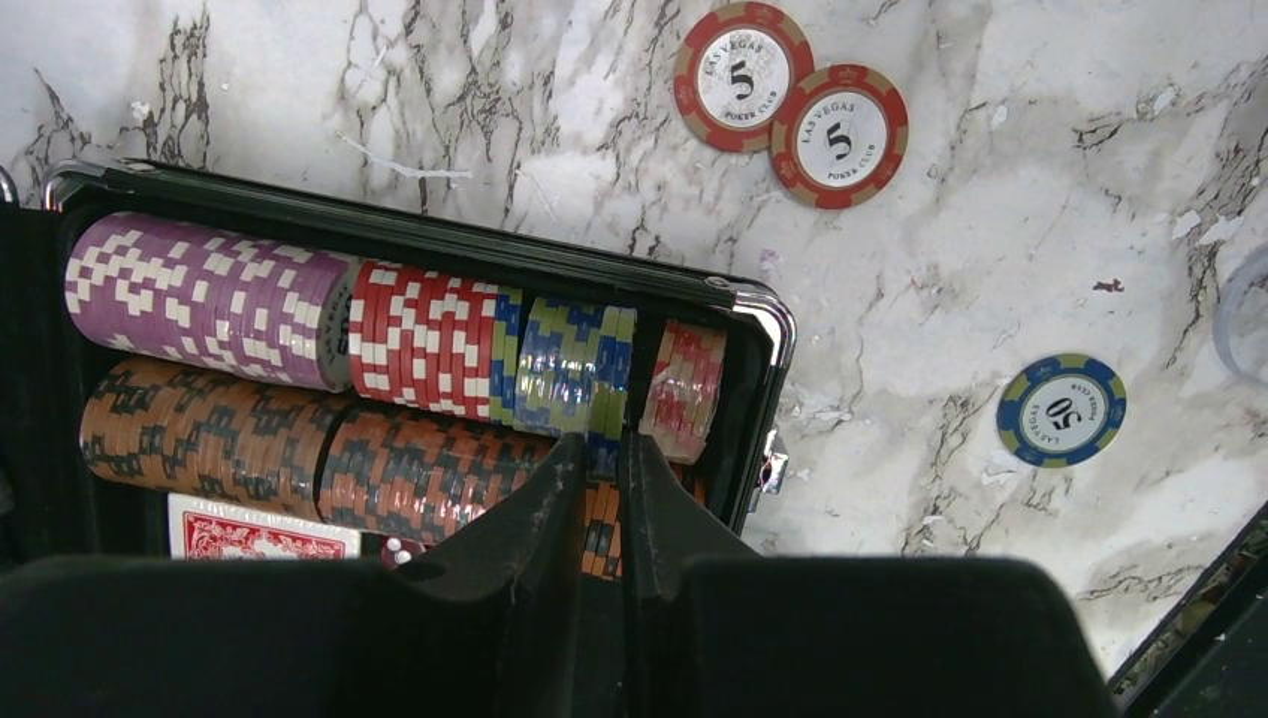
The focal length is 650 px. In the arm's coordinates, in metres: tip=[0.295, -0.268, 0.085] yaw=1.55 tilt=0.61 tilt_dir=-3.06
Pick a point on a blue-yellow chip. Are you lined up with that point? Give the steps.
Blue-yellow chip: pixel (1063, 403)
Going straight down, the gripper lands at: (617, 415)
Gap right in the image ≈ 0.142 m
Gap up in the image ≈ -0.009 m
Image right, in the arm's axes = (cos(yaw), sin(yaw)) = (cos(1.55), sin(1.55)) = (0.021, 1.000)
Image up, in the arm's axes = (-sin(yaw), cos(yaw)) = (-1.000, 0.021)
Move = gap right * image right + gap up * image up = 0.142 * (0.021, 1.000) + (-0.009) * (-1.000, 0.021) = (0.012, 0.142) m
Goal = tip + move = (0.295, -0.268) + (0.012, 0.142) = (0.307, -0.126) m
Length of the move = sqrt(0.012^2 + 0.142^2) = 0.143 m
Lined up (within 0.02 m)? 0.143 >= 0.02, so no
